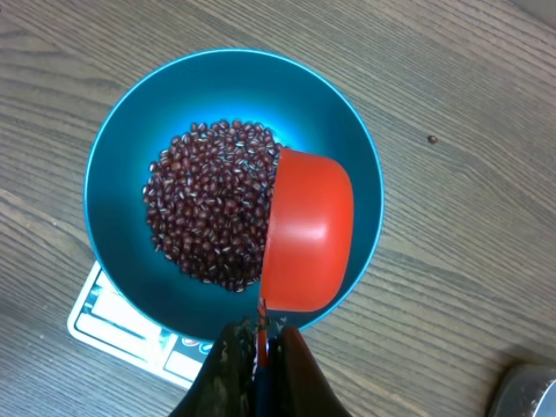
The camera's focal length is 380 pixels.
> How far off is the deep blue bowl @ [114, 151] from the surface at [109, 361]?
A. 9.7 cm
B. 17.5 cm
B. 17.5 cm
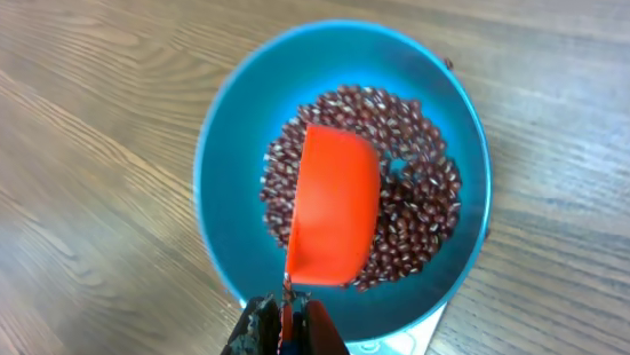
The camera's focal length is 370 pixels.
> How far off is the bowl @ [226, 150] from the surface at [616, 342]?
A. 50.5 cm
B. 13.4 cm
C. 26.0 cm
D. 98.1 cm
C. 26.0 cm
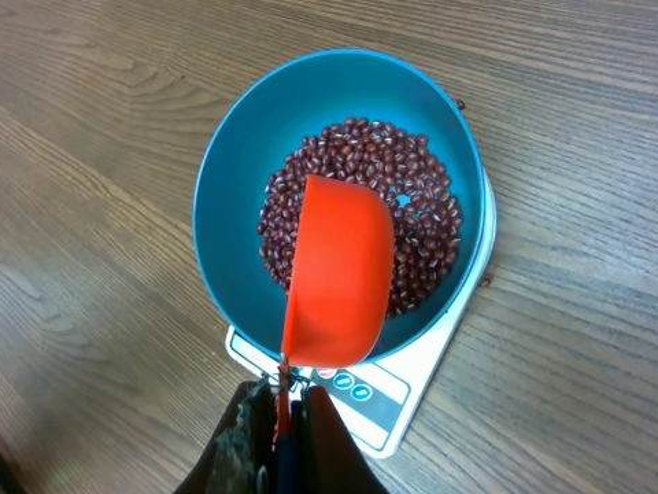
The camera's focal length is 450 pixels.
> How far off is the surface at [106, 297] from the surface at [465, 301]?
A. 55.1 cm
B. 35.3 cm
B. 35.3 cm
